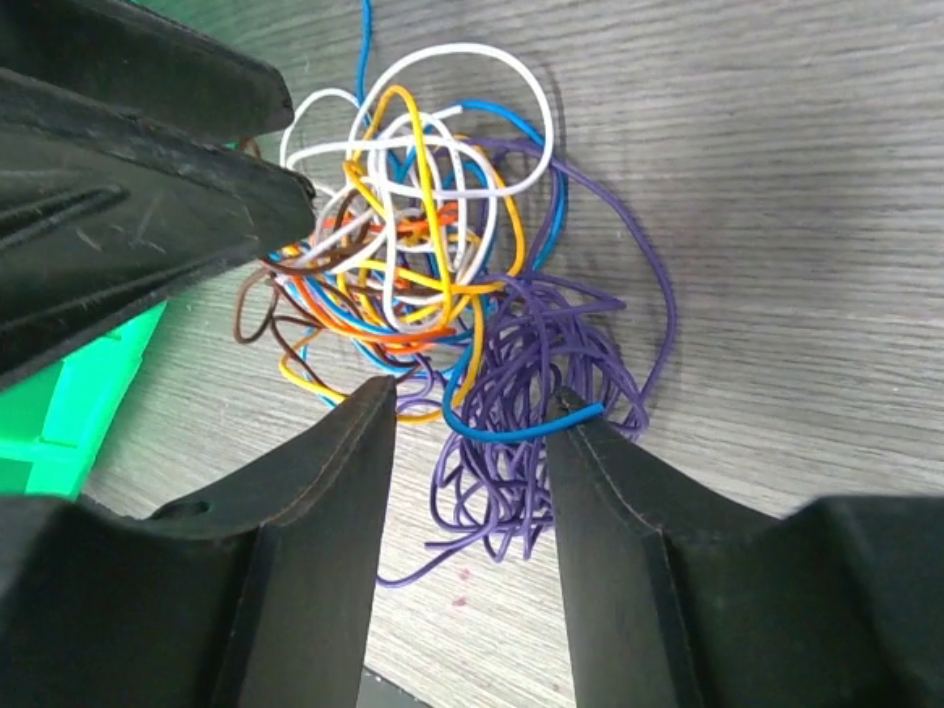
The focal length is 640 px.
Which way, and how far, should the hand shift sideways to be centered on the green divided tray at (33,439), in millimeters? left: 239
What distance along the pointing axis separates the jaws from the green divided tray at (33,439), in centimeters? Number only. 8.4
